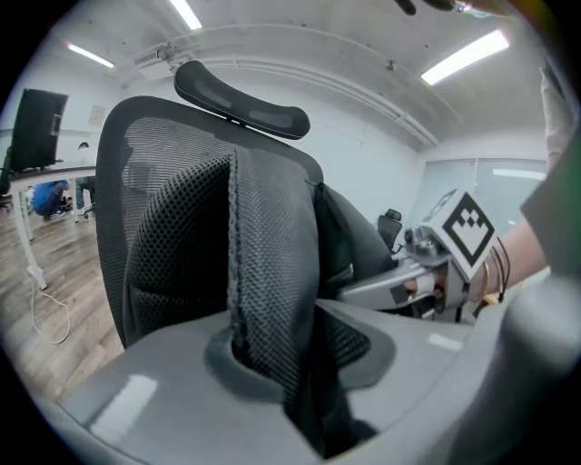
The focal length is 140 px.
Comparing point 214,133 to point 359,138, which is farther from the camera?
point 359,138

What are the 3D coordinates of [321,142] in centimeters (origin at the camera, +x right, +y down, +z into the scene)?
(49.3, -154.6, 211.2)

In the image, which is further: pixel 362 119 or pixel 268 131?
pixel 362 119

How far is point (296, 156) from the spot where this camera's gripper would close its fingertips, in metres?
0.372

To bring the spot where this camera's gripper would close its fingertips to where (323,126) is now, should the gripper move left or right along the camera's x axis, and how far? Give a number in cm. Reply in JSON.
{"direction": "right", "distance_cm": 52.4}

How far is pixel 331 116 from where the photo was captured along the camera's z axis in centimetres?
199.4

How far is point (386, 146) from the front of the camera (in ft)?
6.976

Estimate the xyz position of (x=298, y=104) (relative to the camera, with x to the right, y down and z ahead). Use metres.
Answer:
(0.085, -2.250, 1.926)

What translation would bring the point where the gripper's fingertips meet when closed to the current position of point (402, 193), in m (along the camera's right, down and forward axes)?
(2.263, -0.823, 2.244)

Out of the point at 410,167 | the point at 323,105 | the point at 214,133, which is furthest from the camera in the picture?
the point at 410,167

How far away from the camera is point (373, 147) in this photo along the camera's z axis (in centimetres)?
213.7

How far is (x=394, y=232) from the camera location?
2.345 m

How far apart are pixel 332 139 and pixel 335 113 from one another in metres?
0.550

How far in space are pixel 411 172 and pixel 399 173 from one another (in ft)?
1.191

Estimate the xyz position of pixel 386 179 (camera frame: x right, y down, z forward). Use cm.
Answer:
(181.4, -100.8, 228.4)

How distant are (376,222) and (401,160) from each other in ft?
4.679

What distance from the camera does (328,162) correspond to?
7.230ft

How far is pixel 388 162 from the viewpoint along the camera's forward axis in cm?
220.0

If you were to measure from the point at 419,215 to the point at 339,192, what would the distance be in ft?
5.273

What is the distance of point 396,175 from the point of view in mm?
2263

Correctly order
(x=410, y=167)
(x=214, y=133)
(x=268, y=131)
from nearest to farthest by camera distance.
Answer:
(x=214, y=133)
(x=268, y=131)
(x=410, y=167)

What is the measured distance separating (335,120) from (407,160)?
171.1cm

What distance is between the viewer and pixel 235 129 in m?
0.252

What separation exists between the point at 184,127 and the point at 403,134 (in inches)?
143.02

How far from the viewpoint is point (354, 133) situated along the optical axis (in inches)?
81.59
